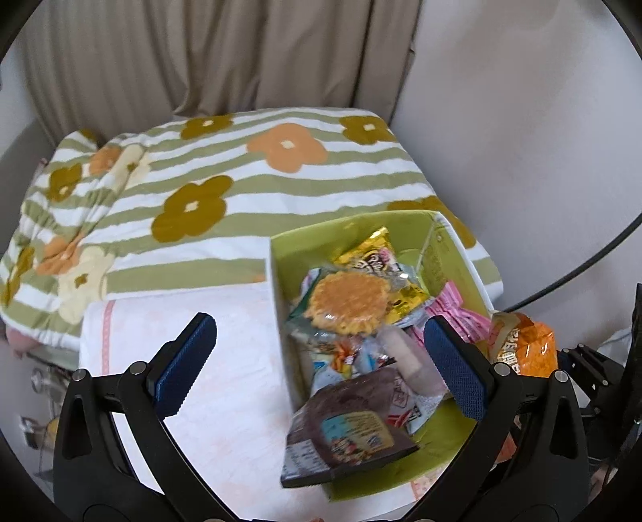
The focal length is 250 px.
The segment joining the white cloth @ (225, 341) and the striped flowered cover @ (225, 169) has a length of 24.1 inches.
In camera coordinates, the striped flowered cover @ (225, 169) has a depth of 29.8 inches.
Measured from the camera, the white cloth @ (225, 341) is 13.0 inches away.
The yellow packet @ (373, 257) appears at a camera distance of 12.3 inches.
In camera coordinates, the dark brown packet @ (353, 426) has a depth of 5.6 inches.
Point (350, 48) and the dark brown packet @ (353, 426) sit about 54.0 inches from each other.
Of point (256, 212) and point (277, 334), the more distant from the viewpoint is point (256, 212).
The distance from the camera to point (391, 269) is 11.5 inches.
